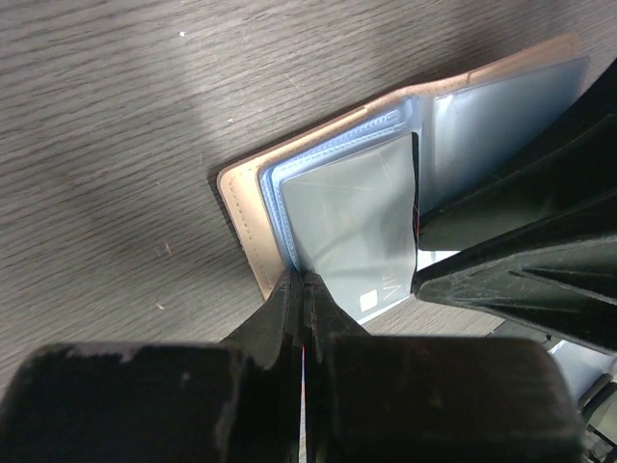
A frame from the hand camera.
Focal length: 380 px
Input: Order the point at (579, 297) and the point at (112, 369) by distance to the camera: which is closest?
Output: the point at (112, 369)
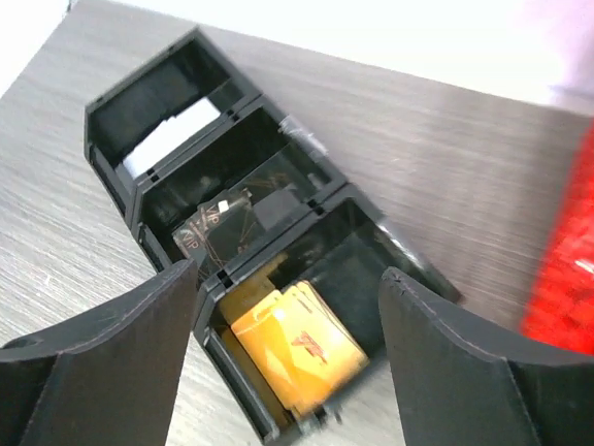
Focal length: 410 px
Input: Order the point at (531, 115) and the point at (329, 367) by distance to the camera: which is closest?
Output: the point at (329, 367)
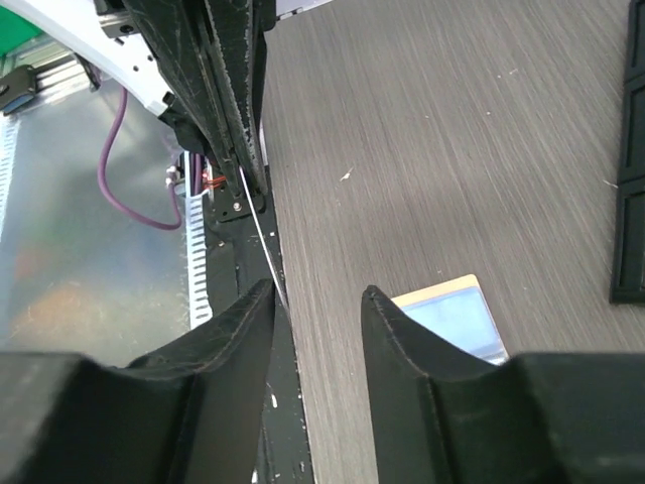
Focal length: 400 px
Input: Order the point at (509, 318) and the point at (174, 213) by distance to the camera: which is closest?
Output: the point at (509, 318)
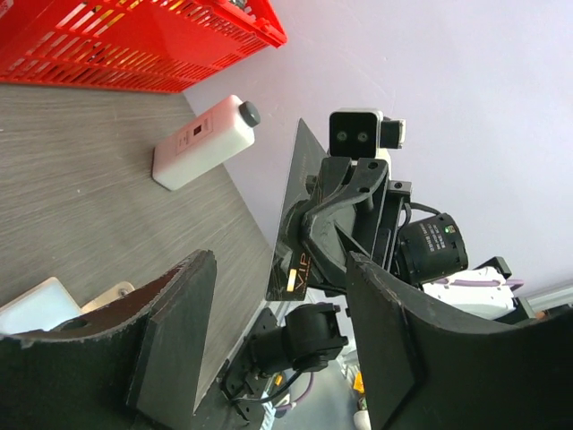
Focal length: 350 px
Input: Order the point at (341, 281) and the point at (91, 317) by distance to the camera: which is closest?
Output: the point at (91, 317)
